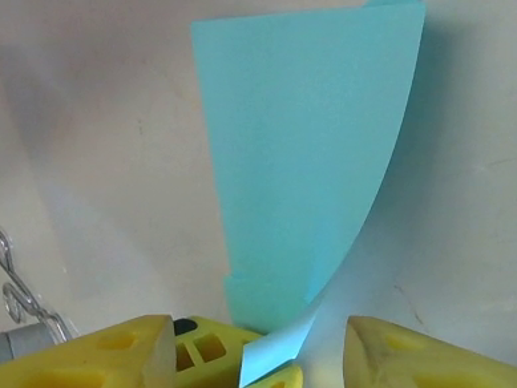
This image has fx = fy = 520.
Still short of the blue paper at 306,88 after the jaws advance 0.1 m straight ahead? True or false? Answer: False
hand lined up w/ the blue paper at 306,88 to within 0.01 m? True or false? Answer: False
